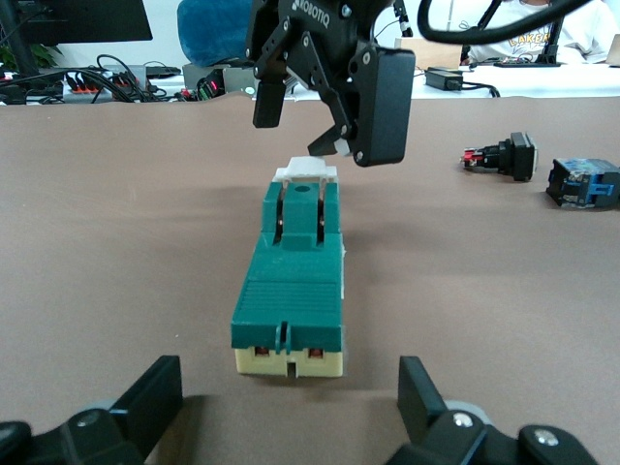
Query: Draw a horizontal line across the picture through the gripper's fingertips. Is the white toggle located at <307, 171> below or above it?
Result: Above.
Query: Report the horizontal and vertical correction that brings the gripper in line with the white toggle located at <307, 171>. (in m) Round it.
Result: 0.01 to the right, then 0.10 up
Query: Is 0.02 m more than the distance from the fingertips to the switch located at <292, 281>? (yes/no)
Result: No.
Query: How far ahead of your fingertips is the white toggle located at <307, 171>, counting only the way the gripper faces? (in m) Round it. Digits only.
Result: 0.08
